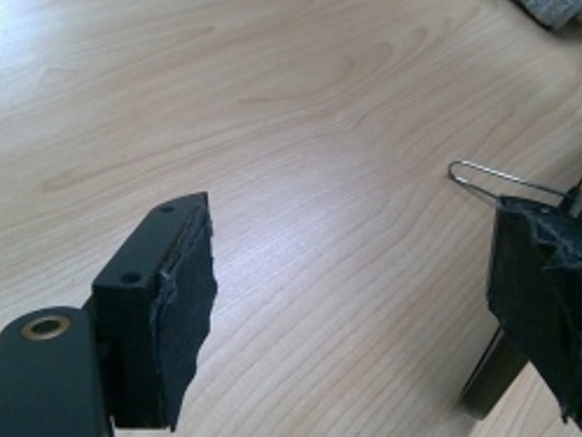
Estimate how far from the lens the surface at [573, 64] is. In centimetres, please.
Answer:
I'd estimate 44.2 centimetres.
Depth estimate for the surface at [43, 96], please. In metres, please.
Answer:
That's 0.252 metres.
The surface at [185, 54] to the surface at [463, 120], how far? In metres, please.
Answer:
Just about 0.189 metres.
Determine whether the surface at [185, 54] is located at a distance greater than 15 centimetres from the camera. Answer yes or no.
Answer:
yes
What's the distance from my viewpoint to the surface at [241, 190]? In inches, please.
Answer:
That's 10.2 inches.
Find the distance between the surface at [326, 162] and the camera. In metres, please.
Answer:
Roughly 0.287 metres.
